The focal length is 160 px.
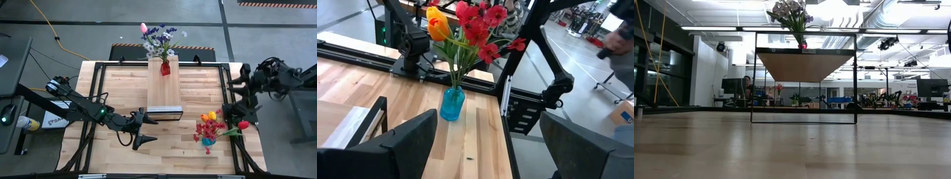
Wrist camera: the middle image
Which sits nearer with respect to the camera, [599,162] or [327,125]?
[599,162]

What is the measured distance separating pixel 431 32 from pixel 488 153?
1.127ft

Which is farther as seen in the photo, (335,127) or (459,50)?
(459,50)

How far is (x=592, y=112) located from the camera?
2617 mm

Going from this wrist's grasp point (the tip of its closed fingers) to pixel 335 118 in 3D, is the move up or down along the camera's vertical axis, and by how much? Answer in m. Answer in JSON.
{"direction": "down", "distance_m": 0.023}

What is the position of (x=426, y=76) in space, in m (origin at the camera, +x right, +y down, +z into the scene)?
(-0.193, -0.053, 0.616)

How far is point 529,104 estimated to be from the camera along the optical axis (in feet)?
2.27

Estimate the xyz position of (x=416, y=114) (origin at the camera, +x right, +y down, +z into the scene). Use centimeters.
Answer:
(-18.2, 7.2, 48.5)

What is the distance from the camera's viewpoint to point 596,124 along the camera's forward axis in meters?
2.37

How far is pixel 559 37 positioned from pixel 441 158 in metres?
5.85

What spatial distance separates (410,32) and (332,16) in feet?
10.69

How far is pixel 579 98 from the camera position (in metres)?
2.89

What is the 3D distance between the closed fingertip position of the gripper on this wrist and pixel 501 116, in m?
0.49

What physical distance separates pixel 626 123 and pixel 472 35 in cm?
317.0

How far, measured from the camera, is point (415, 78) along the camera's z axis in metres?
0.60

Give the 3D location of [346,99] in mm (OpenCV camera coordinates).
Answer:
(-372, 24, 455)

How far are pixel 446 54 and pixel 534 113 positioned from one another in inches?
20.91

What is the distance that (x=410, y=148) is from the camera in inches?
2.84

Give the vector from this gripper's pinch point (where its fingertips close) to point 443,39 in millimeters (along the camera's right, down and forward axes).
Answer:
(-72, -114, 192)

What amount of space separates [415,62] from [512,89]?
1.377 feet

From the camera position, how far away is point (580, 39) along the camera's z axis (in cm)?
534.8

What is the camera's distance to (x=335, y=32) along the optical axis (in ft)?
7.71

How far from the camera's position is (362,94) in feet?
1.59

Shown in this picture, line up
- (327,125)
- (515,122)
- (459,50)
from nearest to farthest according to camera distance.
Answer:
(327,125), (459,50), (515,122)

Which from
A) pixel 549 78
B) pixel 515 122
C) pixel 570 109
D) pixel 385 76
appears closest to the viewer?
pixel 385 76

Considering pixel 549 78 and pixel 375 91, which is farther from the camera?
pixel 549 78

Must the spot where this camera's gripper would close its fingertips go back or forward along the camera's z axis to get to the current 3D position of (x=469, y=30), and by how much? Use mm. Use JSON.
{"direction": "forward", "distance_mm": 152}
